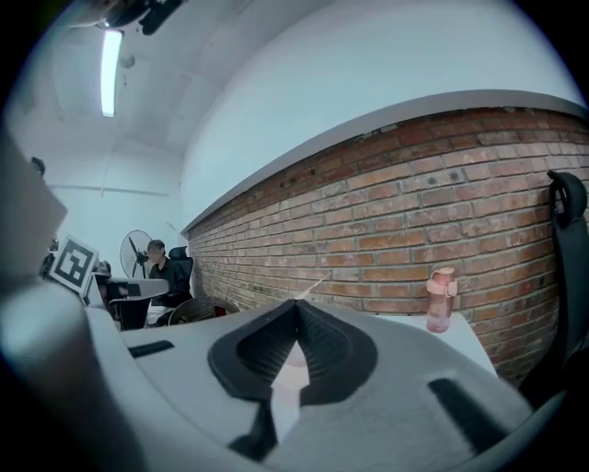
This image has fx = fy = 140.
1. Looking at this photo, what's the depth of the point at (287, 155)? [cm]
around 55.1 cm
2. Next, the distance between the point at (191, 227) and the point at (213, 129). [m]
around 1.357 m
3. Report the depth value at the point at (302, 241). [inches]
around 25.3 in
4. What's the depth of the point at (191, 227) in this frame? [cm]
around 176.2 cm
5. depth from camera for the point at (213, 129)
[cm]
around 118.5 cm
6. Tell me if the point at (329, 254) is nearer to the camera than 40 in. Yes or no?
yes
